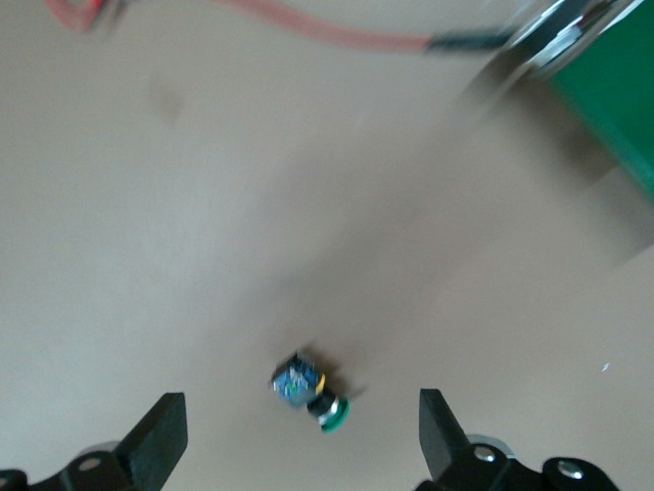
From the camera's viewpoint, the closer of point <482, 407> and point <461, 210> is point <461, 210>.
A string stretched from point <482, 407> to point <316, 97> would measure 32.6 centimetres.
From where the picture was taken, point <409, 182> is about 30.5 centimetres away.
